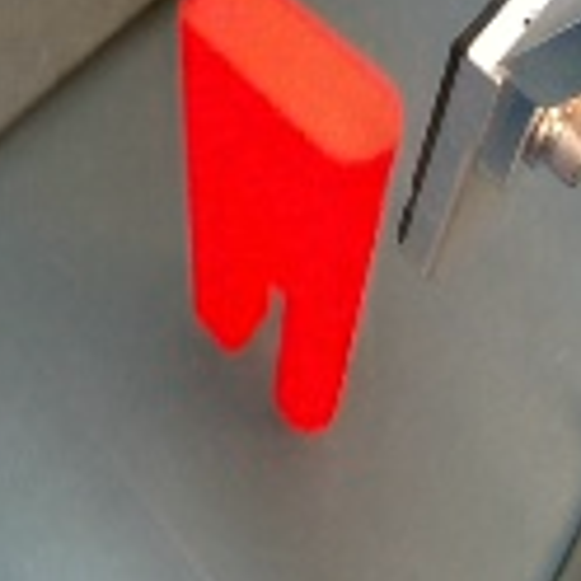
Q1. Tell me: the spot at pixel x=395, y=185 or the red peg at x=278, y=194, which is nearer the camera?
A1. the red peg at x=278, y=194

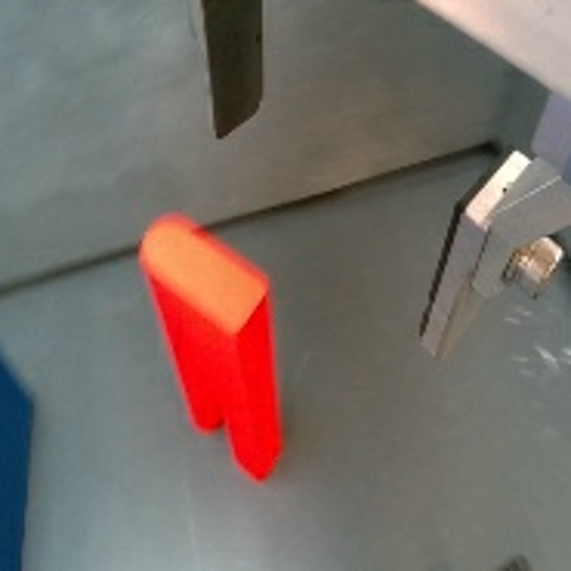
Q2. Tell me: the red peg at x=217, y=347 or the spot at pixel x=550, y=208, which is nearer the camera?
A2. the spot at pixel x=550, y=208

